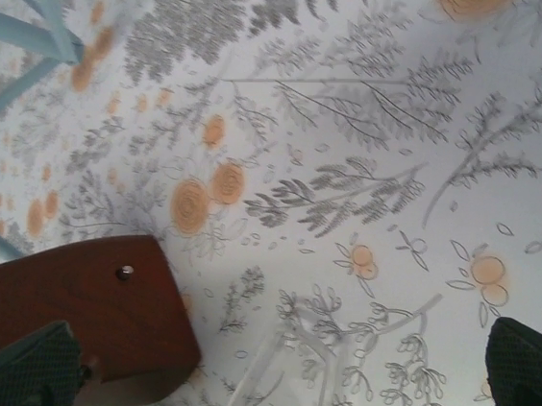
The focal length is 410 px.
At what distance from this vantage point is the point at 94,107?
0.385m

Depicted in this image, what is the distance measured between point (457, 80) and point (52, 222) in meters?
0.400

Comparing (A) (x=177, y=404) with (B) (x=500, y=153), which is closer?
(B) (x=500, y=153)

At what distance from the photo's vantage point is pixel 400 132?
19.6cm

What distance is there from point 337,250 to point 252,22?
0.156 metres

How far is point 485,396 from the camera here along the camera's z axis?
0.166m

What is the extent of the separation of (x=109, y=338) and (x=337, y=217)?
15.0 cm

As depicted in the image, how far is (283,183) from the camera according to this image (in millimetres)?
239

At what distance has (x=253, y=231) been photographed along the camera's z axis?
25.1cm

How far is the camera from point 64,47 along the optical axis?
0.307 metres

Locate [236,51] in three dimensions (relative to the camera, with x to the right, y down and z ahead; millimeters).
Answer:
(-22, -100, 270)

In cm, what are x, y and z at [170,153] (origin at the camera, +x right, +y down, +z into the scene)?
(-7.4, -3.7, 30.8)

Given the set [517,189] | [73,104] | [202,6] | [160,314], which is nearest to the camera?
[517,189]

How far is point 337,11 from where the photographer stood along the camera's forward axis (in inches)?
8.76

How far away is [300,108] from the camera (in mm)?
234

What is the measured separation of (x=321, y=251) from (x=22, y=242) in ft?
1.308

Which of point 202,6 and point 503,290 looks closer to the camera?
point 503,290

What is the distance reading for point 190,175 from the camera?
0.291 meters

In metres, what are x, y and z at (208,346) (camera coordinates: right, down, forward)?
(-0.041, 0.093, 0.270)

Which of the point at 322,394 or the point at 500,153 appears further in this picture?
the point at 322,394

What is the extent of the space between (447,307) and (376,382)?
0.051 metres

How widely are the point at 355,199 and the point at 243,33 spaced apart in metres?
0.138

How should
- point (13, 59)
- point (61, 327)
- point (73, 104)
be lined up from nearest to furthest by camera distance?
1. point (61, 327)
2. point (73, 104)
3. point (13, 59)
